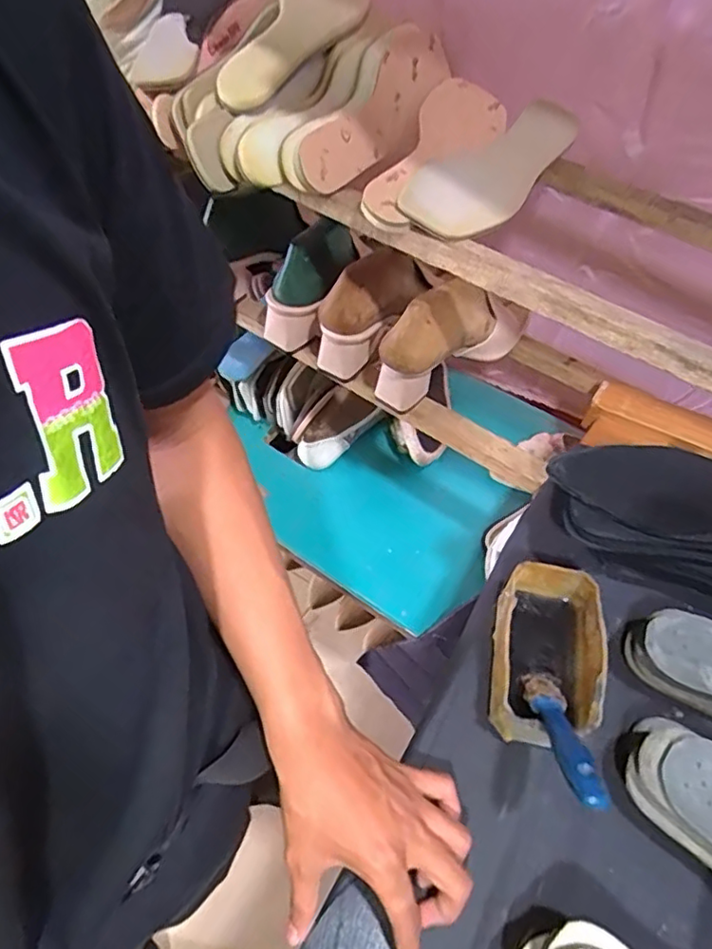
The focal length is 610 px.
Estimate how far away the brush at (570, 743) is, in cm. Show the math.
Edges: (532, 674), (600, 810)
Physical size across the line of sight ≈ 10.2 cm
Apparent size = √((600 − 532)² + (810 − 674)²) = 152 px
Distance from the camera = focal length × physical size ÷ apparent size = 610 × 10.2 ÷ 152 = 40.9 cm
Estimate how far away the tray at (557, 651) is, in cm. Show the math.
Edges: (553, 564), (541, 748)
Physical size across the line of sight ≈ 14.7 cm
Apparent size = √((553 − 541)² + (748 − 564)²) = 184 px
Distance from the camera = focal length × physical size ÷ apparent size = 610 × 14.7 ÷ 184 = 48.7 cm
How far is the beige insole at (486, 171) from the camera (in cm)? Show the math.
Edges: (408, 220), (577, 123)
Physical size across the line of sight ≈ 18.4 cm
Apparent size = √((577 − 408)² + (220 − 123)²) = 195 px
Distance from the camera = focal length × physical size ÷ apparent size = 610 × 18.4 ÷ 195 = 57.6 cm
